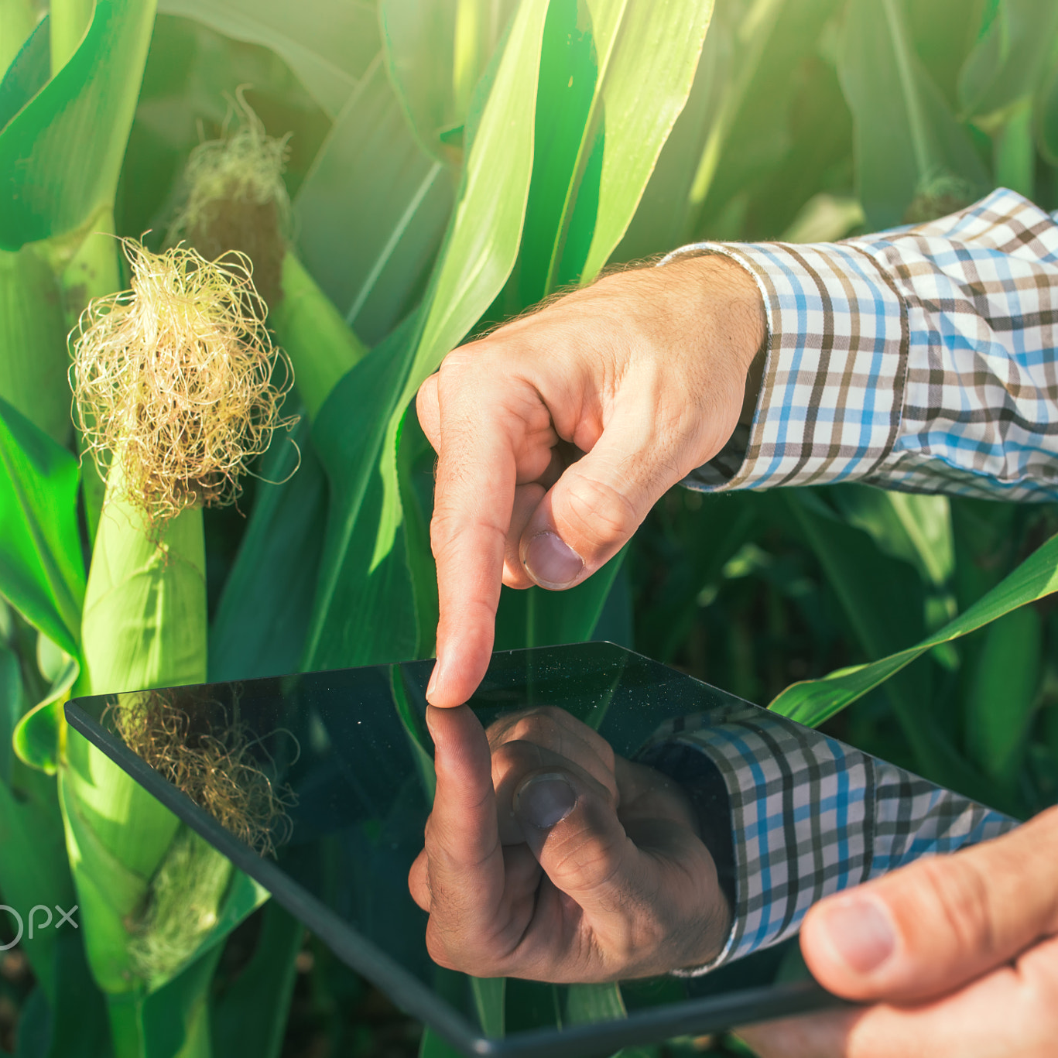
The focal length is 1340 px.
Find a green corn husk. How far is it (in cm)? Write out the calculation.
Position in the image: (116, 660)
Edges: (102, 988), (145, 513)
Size in the image = sqrt((145 - 102)^2 + (988 - 513)^2) = 477 px
Physical size: about 15.8 cm
Depth = focal length * physical size / size in the image = 1340 * 15.8 / 477 = 44.4 cm
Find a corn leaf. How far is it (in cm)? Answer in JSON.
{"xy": [1029, 584], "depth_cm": 43.2}
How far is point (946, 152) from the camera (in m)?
0.603
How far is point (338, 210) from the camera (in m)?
0.496
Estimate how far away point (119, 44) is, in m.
0.404
